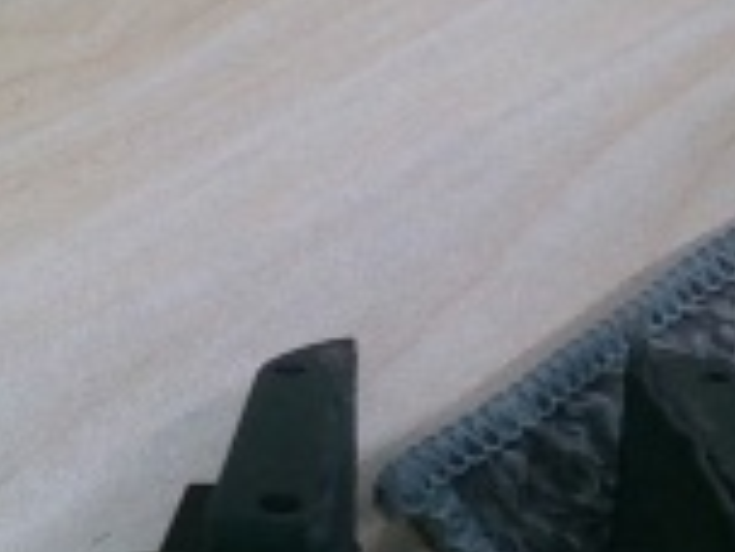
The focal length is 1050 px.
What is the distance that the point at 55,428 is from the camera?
115mm

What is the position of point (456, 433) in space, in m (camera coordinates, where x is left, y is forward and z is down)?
(-0.009, 0.104, 0.016)

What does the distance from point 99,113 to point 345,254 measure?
36 millimetres

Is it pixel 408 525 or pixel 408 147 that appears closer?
pixel 408 525

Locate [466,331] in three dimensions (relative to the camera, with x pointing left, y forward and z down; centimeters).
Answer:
(-1.2, 12.2, 0.7)

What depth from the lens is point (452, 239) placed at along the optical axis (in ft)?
0.416

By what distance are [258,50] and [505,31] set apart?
32mm

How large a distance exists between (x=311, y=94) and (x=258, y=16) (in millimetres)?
14

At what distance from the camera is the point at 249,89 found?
13.6cm

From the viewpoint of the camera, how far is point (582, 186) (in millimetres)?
131

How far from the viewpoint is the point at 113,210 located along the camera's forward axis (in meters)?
0.127

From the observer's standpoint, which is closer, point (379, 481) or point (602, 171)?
point (379, 481)

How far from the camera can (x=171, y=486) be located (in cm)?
11.3

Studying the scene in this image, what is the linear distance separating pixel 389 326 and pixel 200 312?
22mm

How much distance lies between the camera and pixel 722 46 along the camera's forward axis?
0.462 feet

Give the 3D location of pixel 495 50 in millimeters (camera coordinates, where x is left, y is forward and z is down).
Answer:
(-17, 140, -29)

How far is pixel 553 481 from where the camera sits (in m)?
0.097

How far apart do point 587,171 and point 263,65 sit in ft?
0.142

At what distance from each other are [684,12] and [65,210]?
3.33 inches

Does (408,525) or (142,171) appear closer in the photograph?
(408,525)

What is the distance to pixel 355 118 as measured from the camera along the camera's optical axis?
0.440ft
